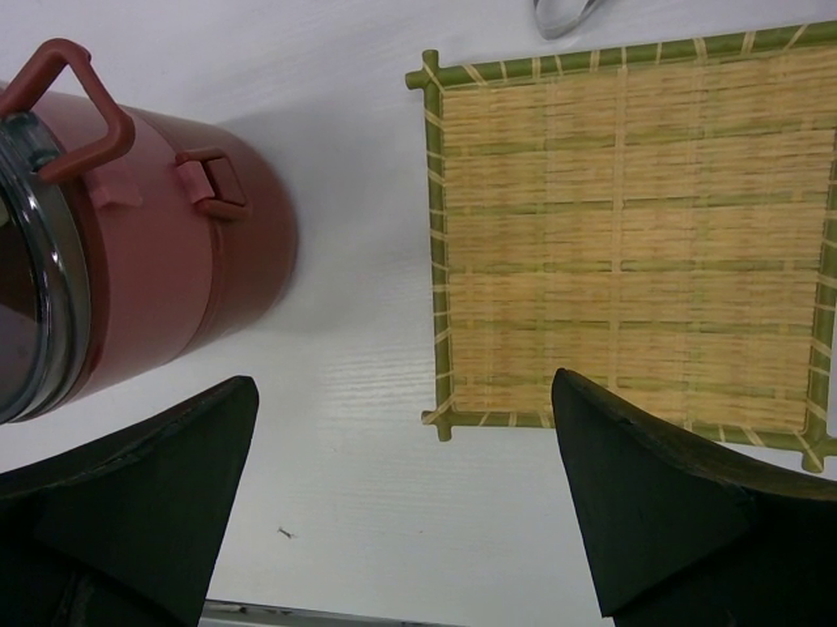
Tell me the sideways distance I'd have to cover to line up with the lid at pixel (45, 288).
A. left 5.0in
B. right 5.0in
A
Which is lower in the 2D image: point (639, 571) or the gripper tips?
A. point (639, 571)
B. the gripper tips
A
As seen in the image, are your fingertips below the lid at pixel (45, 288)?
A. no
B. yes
B
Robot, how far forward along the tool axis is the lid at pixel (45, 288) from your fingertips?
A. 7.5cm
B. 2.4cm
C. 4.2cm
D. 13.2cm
C
